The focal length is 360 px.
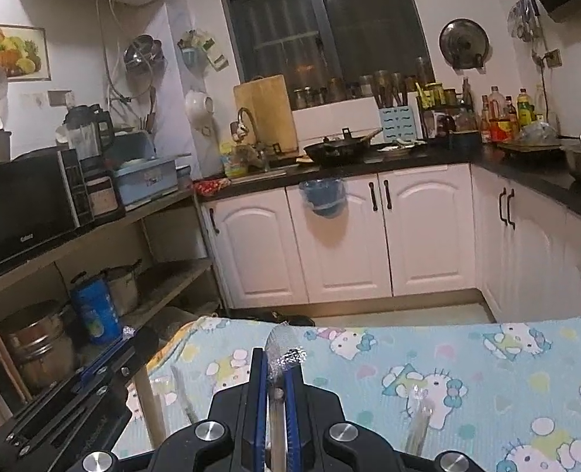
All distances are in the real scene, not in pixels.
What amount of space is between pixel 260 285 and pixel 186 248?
0.429 meters

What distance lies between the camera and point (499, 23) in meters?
1.545

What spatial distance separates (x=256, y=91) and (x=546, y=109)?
159.4 centimetres

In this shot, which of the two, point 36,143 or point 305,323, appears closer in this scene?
point 36,143

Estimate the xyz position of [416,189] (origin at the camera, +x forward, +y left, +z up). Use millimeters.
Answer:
(1483, -545, 207)

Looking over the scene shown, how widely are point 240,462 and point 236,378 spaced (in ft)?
1.607

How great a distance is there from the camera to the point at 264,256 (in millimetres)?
1738

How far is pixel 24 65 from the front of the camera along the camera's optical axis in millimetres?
1106

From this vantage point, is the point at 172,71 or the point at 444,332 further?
the point at 172,71

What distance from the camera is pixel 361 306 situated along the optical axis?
1.719 m

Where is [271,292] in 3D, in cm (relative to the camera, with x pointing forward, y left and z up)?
(179.8, 9.4, -28.2)

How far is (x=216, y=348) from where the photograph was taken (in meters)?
0.604

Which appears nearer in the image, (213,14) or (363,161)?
(363,161)

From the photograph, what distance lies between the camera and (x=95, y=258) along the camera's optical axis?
1.475 metres

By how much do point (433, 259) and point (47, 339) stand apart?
1.543m

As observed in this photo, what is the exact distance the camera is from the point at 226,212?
171.1cm

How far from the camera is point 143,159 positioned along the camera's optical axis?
62.83 inches
